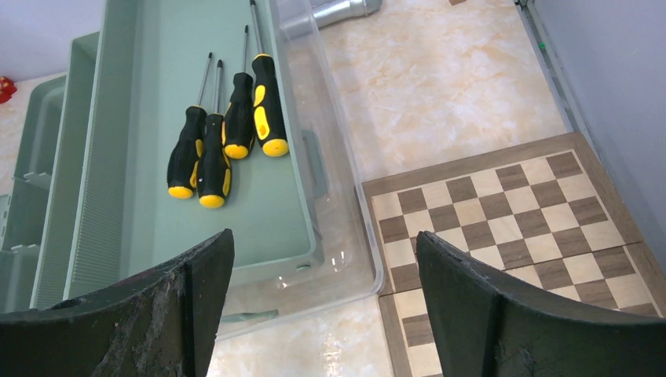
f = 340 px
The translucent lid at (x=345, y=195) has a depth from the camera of 47 cm.
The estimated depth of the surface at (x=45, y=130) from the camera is 49 cm.
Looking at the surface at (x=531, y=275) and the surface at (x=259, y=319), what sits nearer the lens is the surface at (x=259, y=319).
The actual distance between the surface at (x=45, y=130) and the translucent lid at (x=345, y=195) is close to 45 cm.
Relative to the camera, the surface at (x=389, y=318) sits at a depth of 38 cm.
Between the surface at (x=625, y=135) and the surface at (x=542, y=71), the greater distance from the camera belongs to the surface at (x=542, y=71).
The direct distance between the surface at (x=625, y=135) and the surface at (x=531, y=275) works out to 22 cm.
